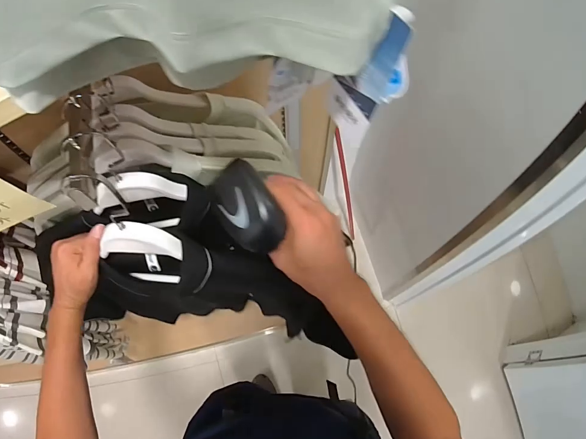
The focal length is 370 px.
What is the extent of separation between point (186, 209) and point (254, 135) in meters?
0.17

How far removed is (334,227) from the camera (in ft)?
1.37

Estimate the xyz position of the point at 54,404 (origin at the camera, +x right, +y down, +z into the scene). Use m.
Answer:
(-0.293, 0.242, 0.356)

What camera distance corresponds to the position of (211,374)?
4.862ft

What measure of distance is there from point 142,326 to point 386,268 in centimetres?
112.8

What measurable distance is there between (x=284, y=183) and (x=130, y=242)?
0.19 metres

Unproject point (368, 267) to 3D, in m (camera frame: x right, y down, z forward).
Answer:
(0.347, 0.212, 1.635)

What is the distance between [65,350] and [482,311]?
4.475 ft

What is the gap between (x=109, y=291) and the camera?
609 millimetres

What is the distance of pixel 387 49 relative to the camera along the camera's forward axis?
0.601 ft

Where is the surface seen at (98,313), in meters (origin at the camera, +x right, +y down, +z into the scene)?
(-0.386, 0.192, 0.650)

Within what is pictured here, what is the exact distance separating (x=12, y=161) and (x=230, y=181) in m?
0.58

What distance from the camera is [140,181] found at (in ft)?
1.33

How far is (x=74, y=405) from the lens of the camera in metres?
0.37

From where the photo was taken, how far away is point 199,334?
145.6cm

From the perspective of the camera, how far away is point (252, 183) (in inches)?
15.07

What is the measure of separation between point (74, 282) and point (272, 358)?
1214mm

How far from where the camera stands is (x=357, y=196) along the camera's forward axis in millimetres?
1635
